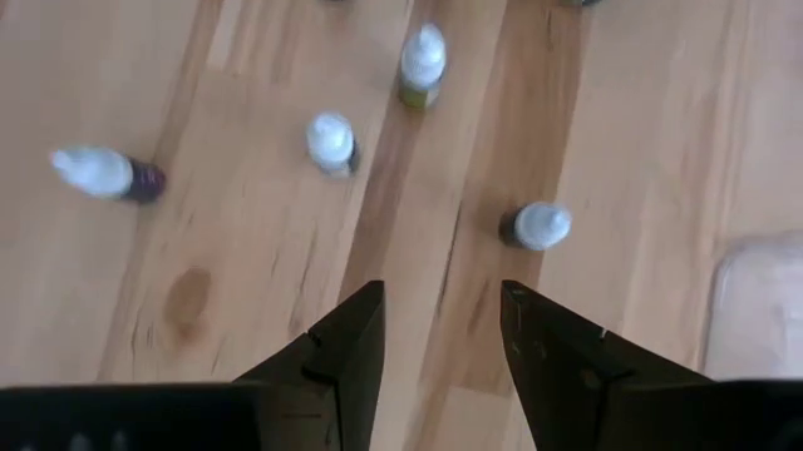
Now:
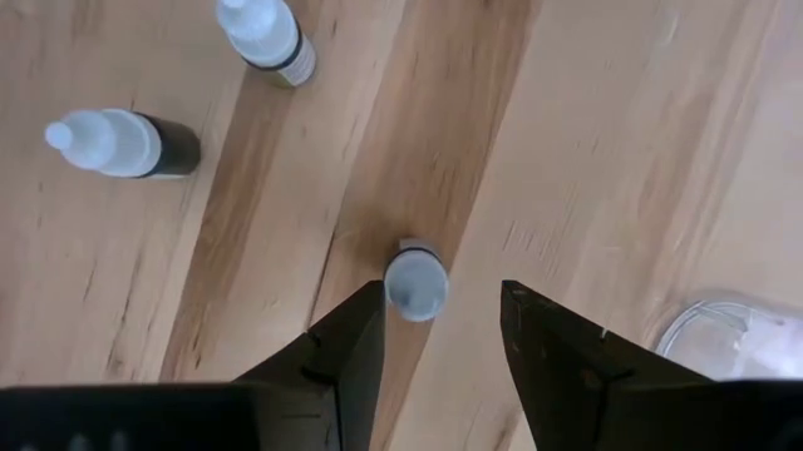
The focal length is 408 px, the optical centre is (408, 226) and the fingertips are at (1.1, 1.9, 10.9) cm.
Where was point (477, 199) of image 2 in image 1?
[561, 178]
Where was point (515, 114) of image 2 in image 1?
[580, 116]
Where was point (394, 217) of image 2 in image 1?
[502, 195]
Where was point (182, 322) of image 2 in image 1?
[346, 290]
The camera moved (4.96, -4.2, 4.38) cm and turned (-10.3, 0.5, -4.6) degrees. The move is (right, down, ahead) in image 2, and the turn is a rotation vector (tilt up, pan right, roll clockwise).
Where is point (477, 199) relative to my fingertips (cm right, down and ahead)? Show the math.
Same point in image 1: (561, 178)
Lens distortion: small
With the camera's turn undone = (561, 178) rotated by (10.3, -0.5, 4.6) degrees = (569, 115)
Disparity in x = 569 − 477 = 92 px
Pixels from centre = 569 − 408 = 161 px
Depth = (focal length × move right − pixels from centre × move ahead) ÷ disparity = (408 × 4.96 − 161 × 4.38) ÷ 92 = (2023.68 − 705.18) ÷ 92 = 1318.5 ÷ 92 = 14.3 cm
Right of the camera = (x − centre x) × depth ÷ focal length = (477 − 408) × 14.3 ÷ 408 = 2.4 cm
Down from the camera = (y − centre y) × depth ÷ focal length = (199 − 226) × 14.3 ÷ 408 = -0.9 cm
Offset = (right, down, depth) − fingertips = (2.4, -0.9, 14.3) − (1.1, 1.9, 10.9) = (1.3, -2.8, 3.4) cm
Would the fingertips close on that exact spot? no
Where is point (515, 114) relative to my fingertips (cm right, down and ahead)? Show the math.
Same point in image 1: (580, 116)
Lens distortion: small
With the camera's turn undone = (580, 116) rotated by (10.3, -0.5, 4.6) degrees = (599, 48)
Disparity in x = 599 − 515 = 84 px
Pixels from centre = 599 − 408 = 191 px
Depth = (focal length × move right − pixels from centre × move ahead) ÷ disparity = (408 × 4.96 − 191 × 4.38) ÷ 84 = (2023.68 − 836.58) ÷ 84 = 1187.1 ÷ 84 = 14.1 cm
Right of the camera = (x − centre x) × depth ÷ focal length = (515 − 408) × 14.1 ÷ 408 = 3.7 cm
Down from the camera = (y − centre y) × depth ÷ focal length = (114 − 226) × 14.1 ÷ 408 = -3.9 cm
Offset = (right, down, depth) − fingertips = (3.7, -3.9, 14.1) − (1.1, 1.9, 10.9) = (2.6, -5.8, 3.2) cm
Would the fingertips close on that exact spot? no
